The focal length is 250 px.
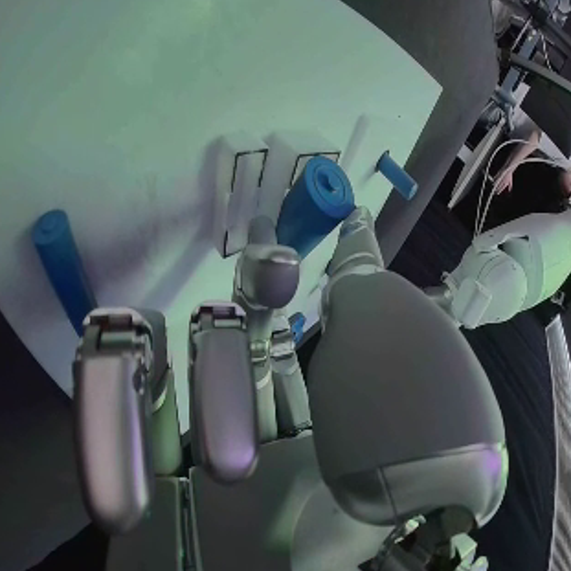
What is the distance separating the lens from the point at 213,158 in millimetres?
110

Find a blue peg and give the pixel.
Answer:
[61, 265]

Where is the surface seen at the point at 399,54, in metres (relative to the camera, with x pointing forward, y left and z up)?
(0.143, -0.082, 0.142)

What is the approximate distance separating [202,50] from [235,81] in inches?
0.78

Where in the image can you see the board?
[100,92]

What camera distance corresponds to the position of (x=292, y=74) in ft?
0.35

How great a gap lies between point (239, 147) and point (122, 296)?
8.5cm

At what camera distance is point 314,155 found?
0.418ft

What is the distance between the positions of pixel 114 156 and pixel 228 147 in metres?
0.05

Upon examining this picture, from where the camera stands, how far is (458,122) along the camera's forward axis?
353mm

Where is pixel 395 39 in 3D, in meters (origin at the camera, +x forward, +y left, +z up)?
(0.131, -0.074, 0.143)

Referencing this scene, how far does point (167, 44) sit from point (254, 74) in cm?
4.1

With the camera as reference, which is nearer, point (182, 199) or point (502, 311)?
point (182, 199)

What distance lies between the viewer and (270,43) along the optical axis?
0.09 m

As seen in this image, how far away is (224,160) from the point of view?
0.11 metres

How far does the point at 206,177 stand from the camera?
0.11 m

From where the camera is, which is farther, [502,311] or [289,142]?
[502,311]

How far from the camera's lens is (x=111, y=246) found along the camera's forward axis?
0.10m

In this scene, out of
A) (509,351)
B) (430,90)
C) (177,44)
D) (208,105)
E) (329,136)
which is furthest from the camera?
(509,351)
